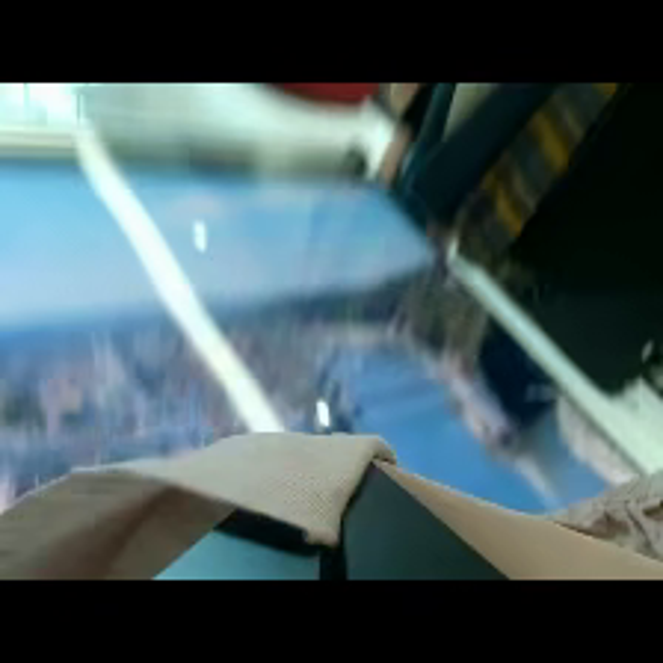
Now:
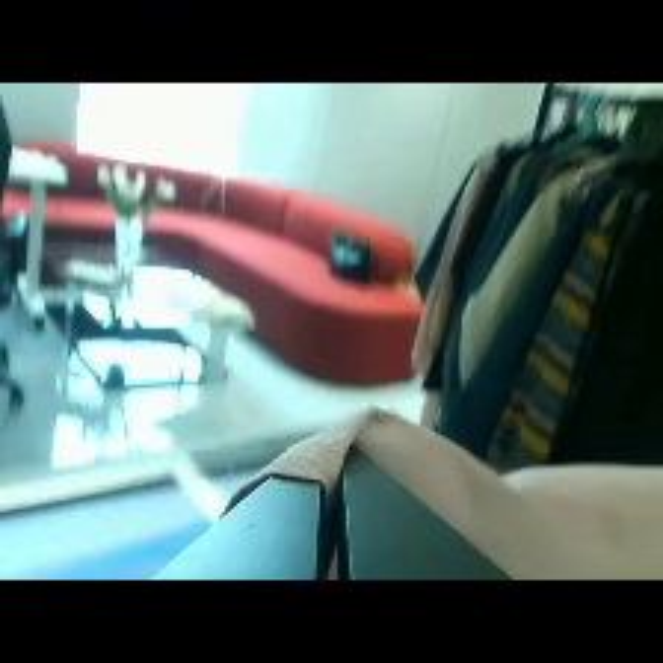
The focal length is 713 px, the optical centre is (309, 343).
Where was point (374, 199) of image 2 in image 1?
out of view
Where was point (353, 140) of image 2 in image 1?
out of view
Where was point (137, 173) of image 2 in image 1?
out of view
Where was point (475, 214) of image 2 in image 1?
out of view
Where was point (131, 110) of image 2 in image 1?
out of view
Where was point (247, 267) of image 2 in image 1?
out of view
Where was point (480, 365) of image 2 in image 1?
[471, 126]
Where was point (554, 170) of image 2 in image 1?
out of view
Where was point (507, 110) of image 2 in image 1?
out of view
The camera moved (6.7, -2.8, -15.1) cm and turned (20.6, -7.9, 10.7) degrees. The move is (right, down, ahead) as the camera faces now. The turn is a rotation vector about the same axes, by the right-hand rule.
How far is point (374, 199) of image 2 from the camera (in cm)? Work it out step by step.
In image 1: out of view, so can't triangulate
Depth ≈ 335.1 cm
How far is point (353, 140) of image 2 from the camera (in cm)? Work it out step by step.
In image 1: out of view, so can't triangulate
Depth ≈ 336.3 cm
